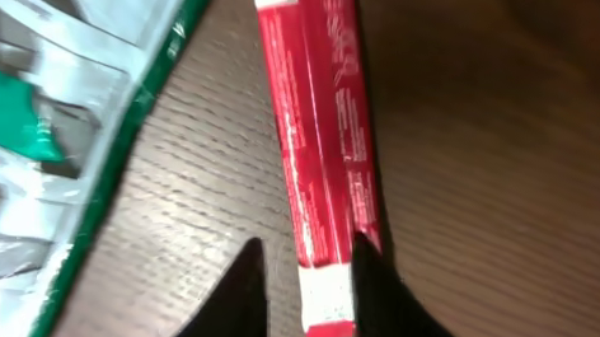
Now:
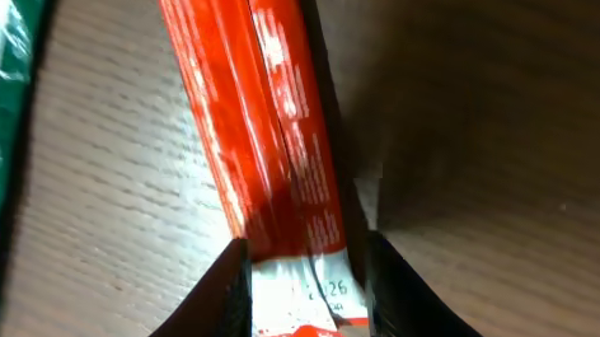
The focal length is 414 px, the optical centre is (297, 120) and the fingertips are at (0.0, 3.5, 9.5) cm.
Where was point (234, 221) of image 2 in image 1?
[303, 236]
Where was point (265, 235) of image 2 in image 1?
[325, 247]
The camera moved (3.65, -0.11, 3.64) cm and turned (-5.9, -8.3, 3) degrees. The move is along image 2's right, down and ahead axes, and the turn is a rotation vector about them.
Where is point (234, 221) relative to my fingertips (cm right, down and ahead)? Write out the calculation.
Same point in image 1: (303, 236)
Lens distortion: small
Without the rotation = (303, 236) rotated by (5.9, 8.3, -3) degrees = (368, 190)
Disparity in x = 368 - 234 = 134 px
Pixels from centre = 368 - 297 = 71 px
Depth = (focal length × move right - pixels from centre × move ahead) / disparity = (414 × 3.65 - 71 × 3.64) / 134 = (1511.1 - 258.44) / 134 = 1252.66 / 134 = 9.3 cm
Right of the camera = (x - centre x) × depth / focal length = (234 - 297) × 9.3 / 414 = -1.4 cm
Down from the camera = (y - centre y) × depth / focal length = (221 - 120) × 9.3 / 414 = 2.3 cm
From the fingertips = (right, down, depth) - fingertips = (-1.4, 2.3, 9.3) - (0.0, 3.5, 9.5) = (-1.4, -1.2, -0.2) cm
Is that point where the fingertips would close? maybe
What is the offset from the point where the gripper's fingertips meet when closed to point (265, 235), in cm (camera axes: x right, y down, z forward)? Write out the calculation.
Same point in image 1: (325, 247)
Lens distortion: small
Without the rotation = (325, 247) rotated by (5.9, 8.3, -3) degrees = (390, 201)
Disparity in x = 390 - 265 = 125 px
Pixels from centre = 390 - 297 = 93 px
Depth = (focal length × move right - pixels from centre × move ahead) / disparity = (414 × 3.65 - 93 × 3.64) / 125 = (1511.1 - 338.52) / 125 = 1172.58 / 125 = 9.4 cm
Right of the camera = (x - centre x) × depth / focal length = (265 - 297) × 9.4 / 414 = -0.7 cm
Down from the camera = (y - centre y) × depth / focal length = (235 - 120) × 9.4 / 414 = 2.6 cm
From the fingertips = (right, down, depth) - fingertips = (-0.7, 2.6, 9.4) - (0.0, 3.5, 9.5) = (-0.7, -0.9, -0.1) cm
Is that point where the fingertips would close? yes
